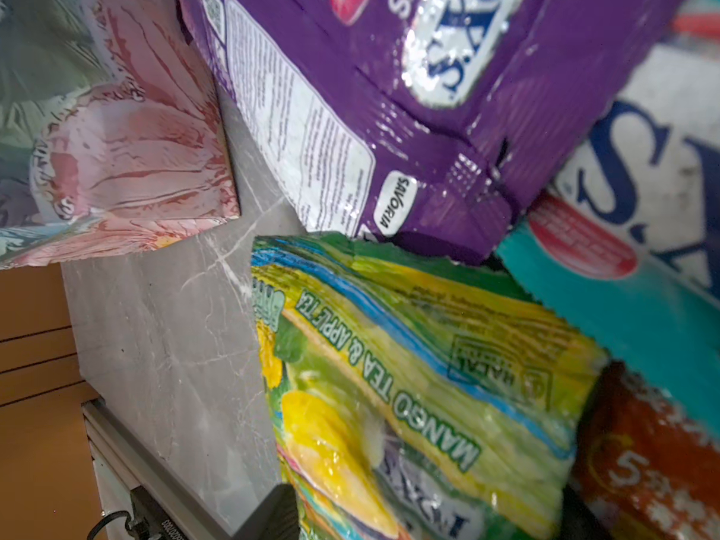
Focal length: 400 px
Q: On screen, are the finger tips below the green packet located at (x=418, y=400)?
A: Yes.
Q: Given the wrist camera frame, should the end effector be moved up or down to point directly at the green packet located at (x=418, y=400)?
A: Up.
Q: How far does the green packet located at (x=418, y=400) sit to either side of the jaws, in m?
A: Right 0.001m.
